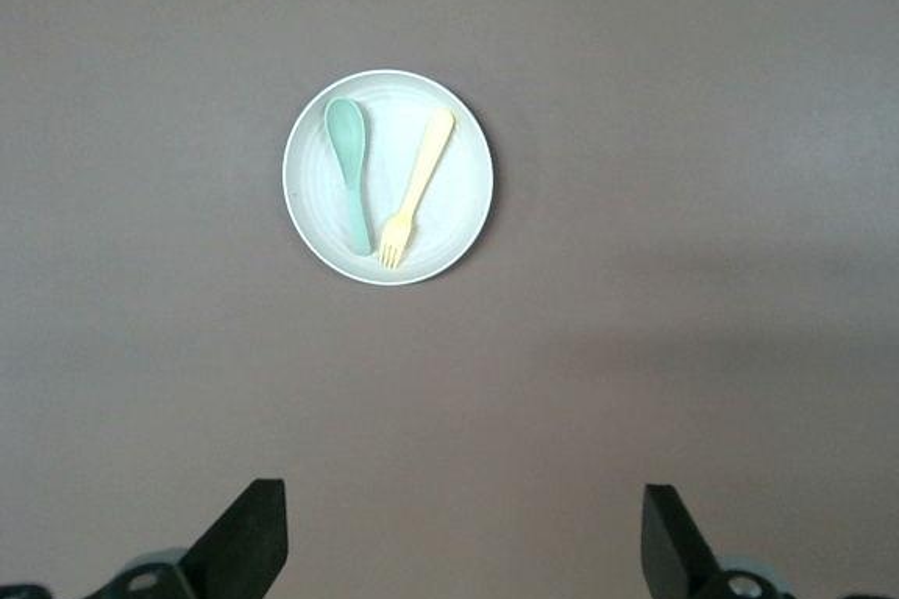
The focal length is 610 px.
L/R of the fork seen at (397, 231) w.r.t. gripper: left
remaining fingertip advance to the fork seen at (397, 231): 16.8 in
